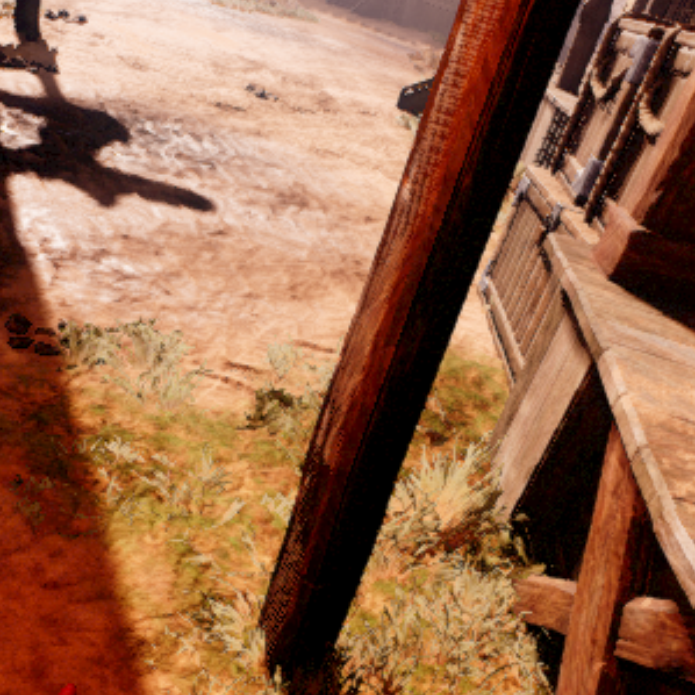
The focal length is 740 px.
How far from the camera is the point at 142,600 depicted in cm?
208

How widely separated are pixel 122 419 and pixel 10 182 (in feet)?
8.76

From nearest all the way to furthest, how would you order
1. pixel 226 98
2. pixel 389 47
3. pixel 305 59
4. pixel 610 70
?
pixel 610 70, pixel 226 98, pixel 305 59, pixel 389 47

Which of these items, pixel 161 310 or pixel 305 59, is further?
pixel 305 59

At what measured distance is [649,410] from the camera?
185cm

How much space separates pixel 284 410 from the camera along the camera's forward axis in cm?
321

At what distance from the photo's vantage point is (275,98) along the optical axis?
987cm

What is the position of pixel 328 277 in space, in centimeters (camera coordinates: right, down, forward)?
(-13, -41, 491)

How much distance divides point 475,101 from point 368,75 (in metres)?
14.1

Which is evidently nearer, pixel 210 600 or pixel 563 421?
pixel 210 600

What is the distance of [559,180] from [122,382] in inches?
124

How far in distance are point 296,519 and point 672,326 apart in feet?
4.68

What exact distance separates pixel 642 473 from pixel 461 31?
0.96 m

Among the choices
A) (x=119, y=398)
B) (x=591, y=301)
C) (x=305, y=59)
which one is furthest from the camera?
(x=305, y=59)

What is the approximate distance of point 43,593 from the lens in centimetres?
201

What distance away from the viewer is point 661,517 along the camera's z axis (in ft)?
4.76

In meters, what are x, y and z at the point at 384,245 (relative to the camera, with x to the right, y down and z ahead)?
(0.07, -0.19, 1.57)

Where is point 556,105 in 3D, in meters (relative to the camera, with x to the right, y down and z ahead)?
(2.36, -2.65, 9.18)

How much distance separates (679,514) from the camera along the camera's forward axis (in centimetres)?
143

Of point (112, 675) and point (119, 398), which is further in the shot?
point (119, 398)

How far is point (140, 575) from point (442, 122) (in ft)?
5.11

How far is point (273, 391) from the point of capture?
3301 millimetres

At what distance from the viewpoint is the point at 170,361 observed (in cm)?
326
